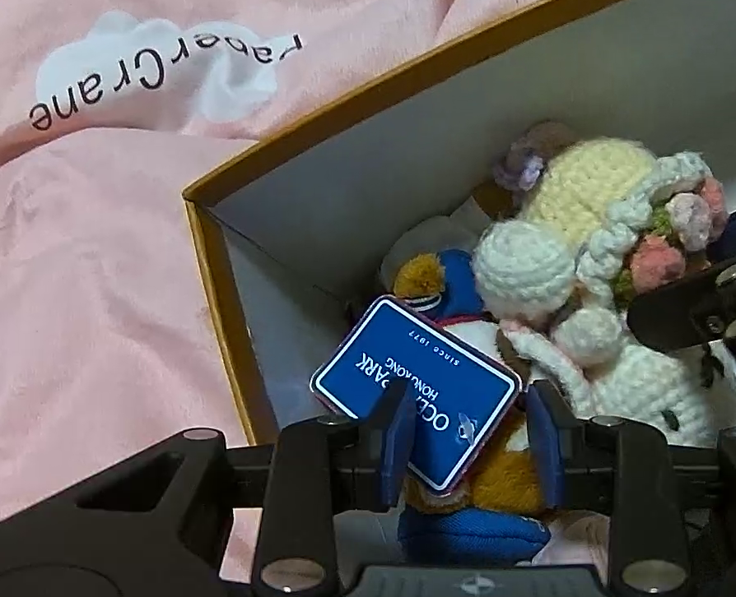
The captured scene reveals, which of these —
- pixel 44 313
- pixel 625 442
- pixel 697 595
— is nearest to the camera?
pixel 697 595

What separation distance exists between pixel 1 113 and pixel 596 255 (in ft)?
1.04

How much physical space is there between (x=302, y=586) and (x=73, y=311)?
0.18m

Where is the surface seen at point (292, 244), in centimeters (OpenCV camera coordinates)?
(-2.4, -1.7, 19.7)

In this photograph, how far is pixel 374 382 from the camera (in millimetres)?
175

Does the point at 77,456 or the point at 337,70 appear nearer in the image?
the point at 77,456

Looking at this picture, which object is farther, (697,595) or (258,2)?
(258,2)

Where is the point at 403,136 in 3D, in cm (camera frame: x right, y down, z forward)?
(0.9, -4.6, 17.2)

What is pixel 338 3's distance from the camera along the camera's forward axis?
12.71 inches

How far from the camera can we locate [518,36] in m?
0.15

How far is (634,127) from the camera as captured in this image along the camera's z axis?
0.21m

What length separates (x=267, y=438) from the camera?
0.15 metres

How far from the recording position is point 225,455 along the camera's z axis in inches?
3.88

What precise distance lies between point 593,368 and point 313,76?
20.0cm

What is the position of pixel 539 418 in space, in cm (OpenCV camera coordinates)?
(3.5, 2.5, 12.4)

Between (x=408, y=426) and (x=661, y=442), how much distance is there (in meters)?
0.06

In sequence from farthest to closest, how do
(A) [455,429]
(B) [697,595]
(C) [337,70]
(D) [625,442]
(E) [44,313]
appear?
1. (C) [337,70]
2. (E) [44,313]
3. (A) [455,429]
4. (D) [625,442]
5. (B) [697,595]

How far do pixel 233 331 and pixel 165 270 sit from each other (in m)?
0.07

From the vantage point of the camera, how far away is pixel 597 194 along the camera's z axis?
6.53 inches

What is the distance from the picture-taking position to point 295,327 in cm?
19.1

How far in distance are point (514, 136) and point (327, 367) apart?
0.300 feet

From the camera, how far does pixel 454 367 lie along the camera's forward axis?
164mm

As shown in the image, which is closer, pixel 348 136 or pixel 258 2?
pixel 348 136
